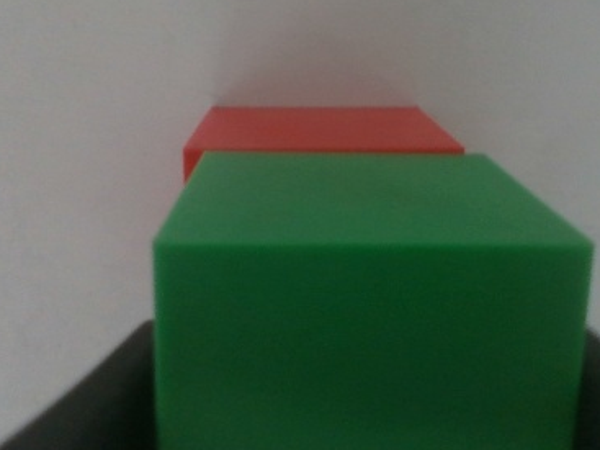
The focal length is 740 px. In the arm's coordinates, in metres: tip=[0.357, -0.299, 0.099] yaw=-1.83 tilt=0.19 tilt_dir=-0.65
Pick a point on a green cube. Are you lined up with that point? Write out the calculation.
Green cube: at (373, 279)
Spot straight below the gripper: (366, 363)
Gap right in the image ≈ -0.001 m
Gap up in the image ≈ 0.024 m
Image right, in the arm's axes = (cos(yaw), sin(yaw)) = (cos(-1.83), sin(-1.83)) = (-0.256, -0.967)
Image up, in the arm's axes = (-sin(yaw), cos(yaw)) = (0.967, -0.256)
Move = gap right · image right + gap up · image up = -0.001 · (-0.256, -0.967) + 0.024 · (0.967, -0.256) = (0.023, -0.005) m
New position = tip + move = (0.357, -0.299) + (0.023, -0.005) = (0.380, -0.304) m
Distance to move = √(0.023² + (-0.005)²) = 0.024 m
Lined up (within 0.02 m)? 0.024 ≥ 0.02, so no
